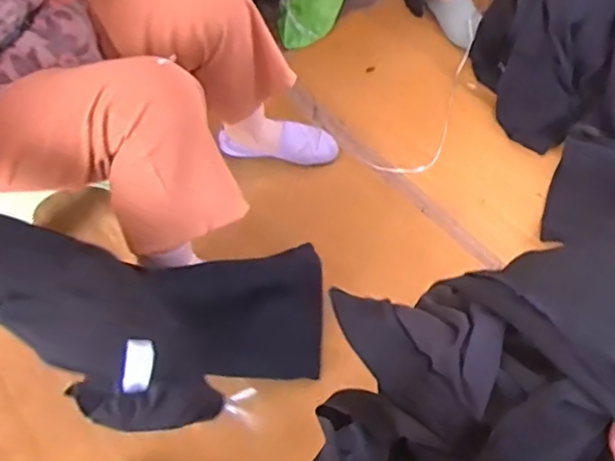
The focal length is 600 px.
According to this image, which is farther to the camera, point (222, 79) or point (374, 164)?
point (374, 164)

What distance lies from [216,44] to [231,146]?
0.326 m

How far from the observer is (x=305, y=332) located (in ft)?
3.524

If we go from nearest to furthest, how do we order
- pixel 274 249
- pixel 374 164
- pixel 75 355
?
1. pixel 75 355
2. pixel 274 249
3. pixel 374 164

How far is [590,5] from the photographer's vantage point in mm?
1079

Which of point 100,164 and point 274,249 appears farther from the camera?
point 274,249

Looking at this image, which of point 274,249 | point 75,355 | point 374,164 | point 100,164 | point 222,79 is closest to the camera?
point 75,355

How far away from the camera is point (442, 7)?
1.391 m

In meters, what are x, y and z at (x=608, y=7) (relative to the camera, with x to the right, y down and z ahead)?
(0.571, -0.427, 1.077)

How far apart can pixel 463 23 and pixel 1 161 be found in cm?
97.1

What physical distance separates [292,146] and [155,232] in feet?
1.295

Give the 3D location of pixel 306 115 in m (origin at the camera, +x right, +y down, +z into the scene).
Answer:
(0.002, -0.253, 1.343)

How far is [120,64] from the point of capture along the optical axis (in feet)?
2.728

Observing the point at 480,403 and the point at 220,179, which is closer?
the point at 480,403

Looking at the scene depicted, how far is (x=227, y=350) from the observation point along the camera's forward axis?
3.199 feet

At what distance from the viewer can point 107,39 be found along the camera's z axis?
0.973m

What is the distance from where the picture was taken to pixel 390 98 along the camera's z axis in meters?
1.328

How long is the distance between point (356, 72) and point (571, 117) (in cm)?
49.7

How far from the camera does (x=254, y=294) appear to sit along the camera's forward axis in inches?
38.32

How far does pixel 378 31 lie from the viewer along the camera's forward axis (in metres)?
1.427

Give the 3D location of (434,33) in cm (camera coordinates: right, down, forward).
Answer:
(29.7, -46.1, 138.3)

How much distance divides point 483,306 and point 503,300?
1.5 cm

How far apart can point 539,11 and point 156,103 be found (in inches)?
28.98
